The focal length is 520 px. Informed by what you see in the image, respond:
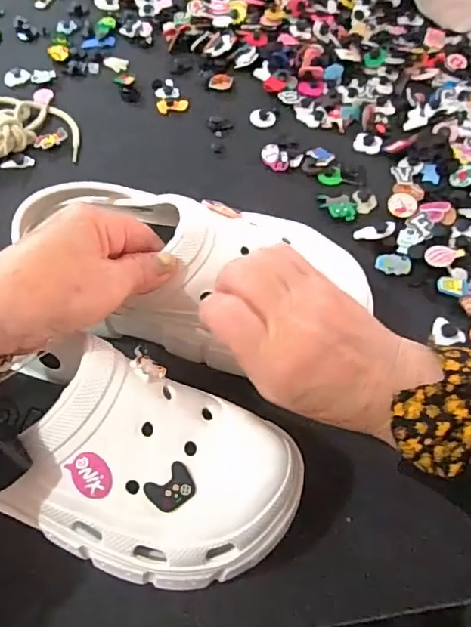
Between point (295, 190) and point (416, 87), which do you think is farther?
point (416, 87)

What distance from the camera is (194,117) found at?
555 millimetres

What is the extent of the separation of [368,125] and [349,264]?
0.252m

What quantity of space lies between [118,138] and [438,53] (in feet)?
1.229

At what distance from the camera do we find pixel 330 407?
0.277 meters

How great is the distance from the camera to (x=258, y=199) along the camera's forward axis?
488 millimetres

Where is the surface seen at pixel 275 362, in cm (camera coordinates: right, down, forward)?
(1.9, 2.5, 26.0)

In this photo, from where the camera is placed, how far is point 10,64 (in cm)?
58.9

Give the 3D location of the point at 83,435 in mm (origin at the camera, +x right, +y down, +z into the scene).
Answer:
(-80, 64, 259)

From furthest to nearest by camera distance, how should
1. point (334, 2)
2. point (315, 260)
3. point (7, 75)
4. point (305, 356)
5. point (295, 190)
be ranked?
point (334, 2), point (7, 75), point (295, 190), point (315, 260), point (305, 356)

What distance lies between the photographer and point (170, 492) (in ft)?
0.859

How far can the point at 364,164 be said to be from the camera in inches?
20.65

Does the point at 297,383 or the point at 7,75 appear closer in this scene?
the point at 297,383

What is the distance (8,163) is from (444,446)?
0.455 meters

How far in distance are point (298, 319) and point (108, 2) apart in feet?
1.948

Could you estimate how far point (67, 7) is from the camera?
0.656 m

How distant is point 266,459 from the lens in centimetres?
27.8

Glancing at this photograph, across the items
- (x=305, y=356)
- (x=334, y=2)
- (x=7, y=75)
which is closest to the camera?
(x=305, y=356)

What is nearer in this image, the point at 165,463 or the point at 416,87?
the point at 165,463

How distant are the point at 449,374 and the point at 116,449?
0.172 meters

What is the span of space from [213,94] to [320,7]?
0.656ft

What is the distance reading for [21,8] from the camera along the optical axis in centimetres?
65.4

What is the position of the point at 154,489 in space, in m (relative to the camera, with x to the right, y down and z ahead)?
(-0.043, 0.093, 0.262)
